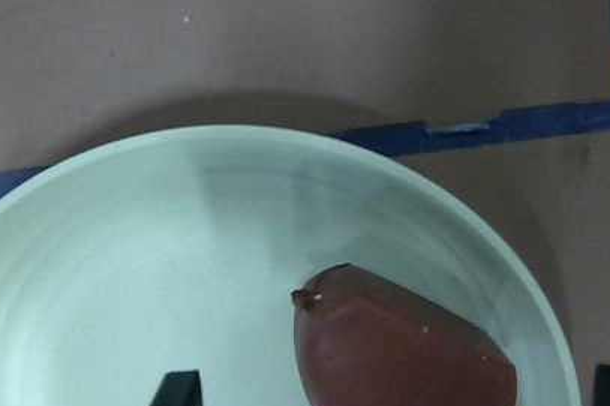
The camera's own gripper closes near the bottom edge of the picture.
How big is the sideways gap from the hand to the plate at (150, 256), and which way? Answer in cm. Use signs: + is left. 6.9
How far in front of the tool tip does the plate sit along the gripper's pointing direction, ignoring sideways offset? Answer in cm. 5.0
